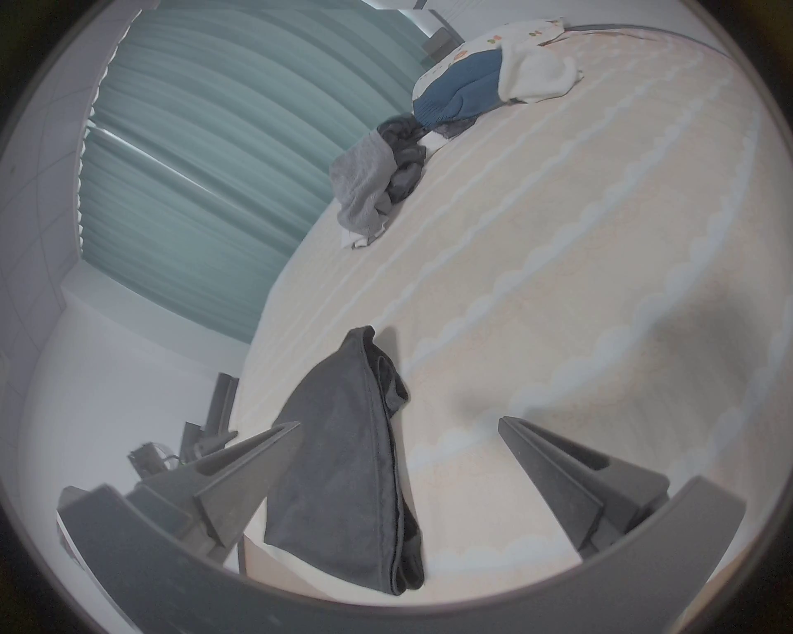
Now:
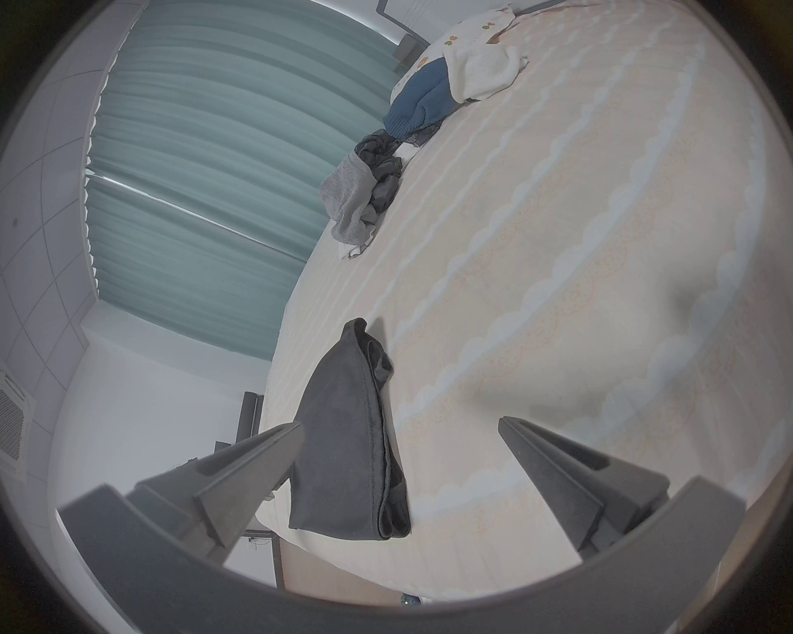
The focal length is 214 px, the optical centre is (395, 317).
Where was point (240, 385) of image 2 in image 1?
[215, 365]
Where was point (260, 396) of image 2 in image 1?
[235, 380]
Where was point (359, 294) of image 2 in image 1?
[364, 293]
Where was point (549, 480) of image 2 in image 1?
on the gripper
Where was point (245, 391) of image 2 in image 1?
[220, 372]
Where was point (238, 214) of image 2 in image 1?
[233, 185]
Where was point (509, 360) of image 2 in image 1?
[576, 417]
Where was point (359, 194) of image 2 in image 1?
[377, 178]
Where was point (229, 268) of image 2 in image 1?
[216, 242]
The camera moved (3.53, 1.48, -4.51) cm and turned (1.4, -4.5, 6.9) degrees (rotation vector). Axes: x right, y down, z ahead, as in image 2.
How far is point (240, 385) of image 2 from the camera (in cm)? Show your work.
In image 1: (215, 365)
Lens distortion: too large to triangulate
Estimated depth ≈ 211.5 cm
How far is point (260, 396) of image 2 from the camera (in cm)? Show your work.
In image 1: (235, 380)
Lens distortion: too large to triangulate
Estimated depth ≈ 221.7 cm
